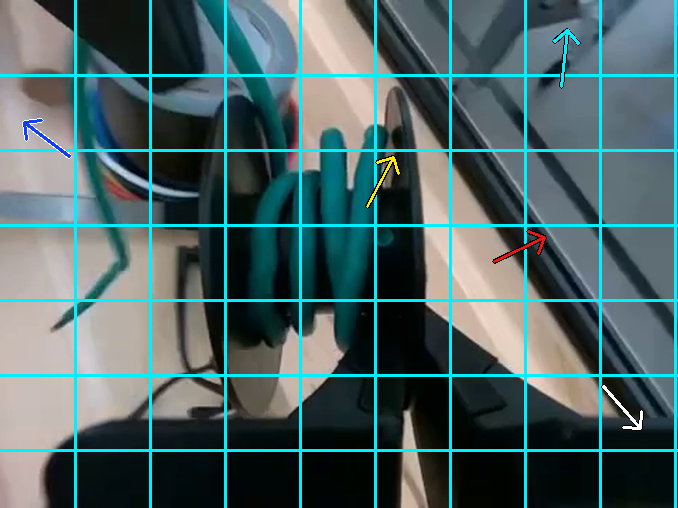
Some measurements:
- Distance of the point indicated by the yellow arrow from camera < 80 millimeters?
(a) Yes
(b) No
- b
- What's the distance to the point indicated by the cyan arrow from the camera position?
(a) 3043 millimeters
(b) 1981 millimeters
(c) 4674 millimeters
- b
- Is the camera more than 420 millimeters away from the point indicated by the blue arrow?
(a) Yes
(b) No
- b
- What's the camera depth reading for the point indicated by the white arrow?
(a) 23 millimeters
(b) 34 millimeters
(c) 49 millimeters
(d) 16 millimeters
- b
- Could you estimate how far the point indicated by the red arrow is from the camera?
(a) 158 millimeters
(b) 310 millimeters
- b
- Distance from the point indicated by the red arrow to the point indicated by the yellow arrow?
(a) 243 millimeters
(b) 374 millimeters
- a
